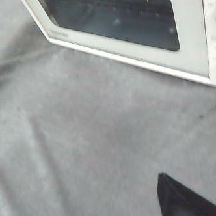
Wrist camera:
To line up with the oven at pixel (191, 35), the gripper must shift right.
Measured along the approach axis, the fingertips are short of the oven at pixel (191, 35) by 224 mm.
